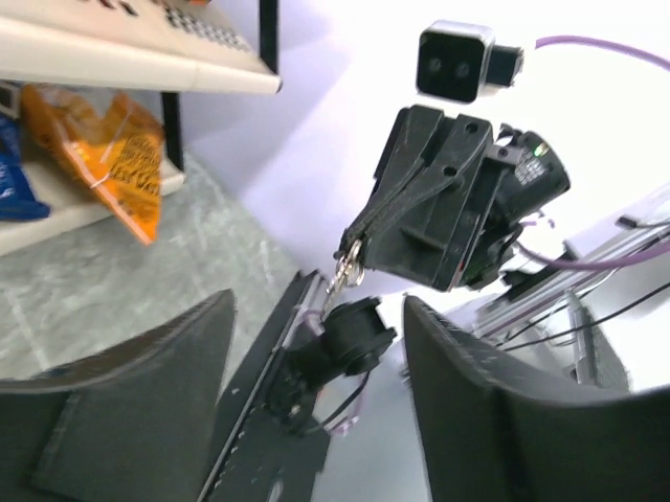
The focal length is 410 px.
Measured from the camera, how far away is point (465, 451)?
7.7cm

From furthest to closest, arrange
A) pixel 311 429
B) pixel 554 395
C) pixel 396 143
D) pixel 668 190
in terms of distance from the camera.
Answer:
pixel 668 190 > pixel 311 429 > pixel 396 143 > pixel 554 395

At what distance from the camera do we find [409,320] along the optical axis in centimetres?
13.1

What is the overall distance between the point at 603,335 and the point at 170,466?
2.453ft

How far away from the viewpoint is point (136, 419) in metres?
0.077

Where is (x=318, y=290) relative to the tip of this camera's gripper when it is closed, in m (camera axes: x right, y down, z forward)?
(-0.023, 0.054, 0.651)

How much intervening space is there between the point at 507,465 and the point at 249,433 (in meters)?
0.442

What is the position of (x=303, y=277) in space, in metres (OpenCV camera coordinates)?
(-0.059, 0.046, 0.794)

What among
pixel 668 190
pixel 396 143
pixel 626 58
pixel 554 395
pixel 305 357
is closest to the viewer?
pixel 554 395

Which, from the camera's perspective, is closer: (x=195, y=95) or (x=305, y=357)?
(x=305, y=357)

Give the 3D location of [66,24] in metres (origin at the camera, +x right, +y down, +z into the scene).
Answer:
(-0.142, -0.122, 0.215)

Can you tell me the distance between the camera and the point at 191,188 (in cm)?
66.4

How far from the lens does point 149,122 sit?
0.534m

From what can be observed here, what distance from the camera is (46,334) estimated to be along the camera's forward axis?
34.5 cm

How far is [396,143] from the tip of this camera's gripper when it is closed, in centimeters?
12.6

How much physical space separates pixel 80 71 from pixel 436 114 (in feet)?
0.651

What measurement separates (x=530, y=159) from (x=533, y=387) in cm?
26.6

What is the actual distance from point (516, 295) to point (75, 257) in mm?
552

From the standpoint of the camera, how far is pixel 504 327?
0.790 m

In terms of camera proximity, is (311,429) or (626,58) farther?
(626,58)

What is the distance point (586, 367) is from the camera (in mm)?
596

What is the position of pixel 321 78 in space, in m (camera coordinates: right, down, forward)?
(-0.020, -0.304, 0.711)

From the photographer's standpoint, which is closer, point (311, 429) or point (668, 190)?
point (311, 429)

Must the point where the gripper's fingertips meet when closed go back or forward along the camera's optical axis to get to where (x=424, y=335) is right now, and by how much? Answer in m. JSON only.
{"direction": "back", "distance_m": 0.039}

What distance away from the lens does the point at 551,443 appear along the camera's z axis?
5.2 cm

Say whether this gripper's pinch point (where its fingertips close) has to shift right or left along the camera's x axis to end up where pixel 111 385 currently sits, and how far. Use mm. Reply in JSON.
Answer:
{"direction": "left", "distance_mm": 32}
